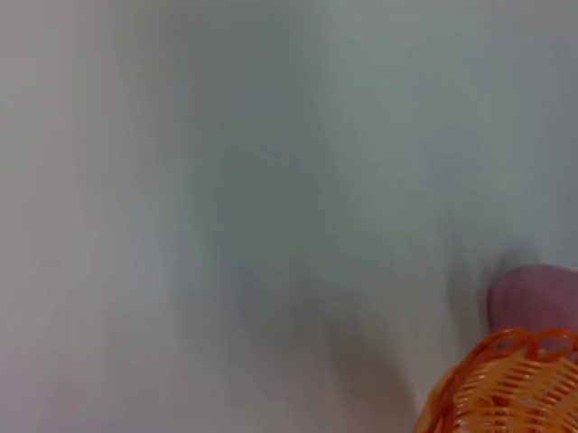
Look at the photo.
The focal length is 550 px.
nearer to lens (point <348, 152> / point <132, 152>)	Point <132, 152>
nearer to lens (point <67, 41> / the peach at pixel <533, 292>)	Point <67, 41>
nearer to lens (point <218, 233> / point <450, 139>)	Point <218, 233>
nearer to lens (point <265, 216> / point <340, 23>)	Point <265, 216>
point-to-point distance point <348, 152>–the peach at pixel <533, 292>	5 inches
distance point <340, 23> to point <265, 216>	5 inches
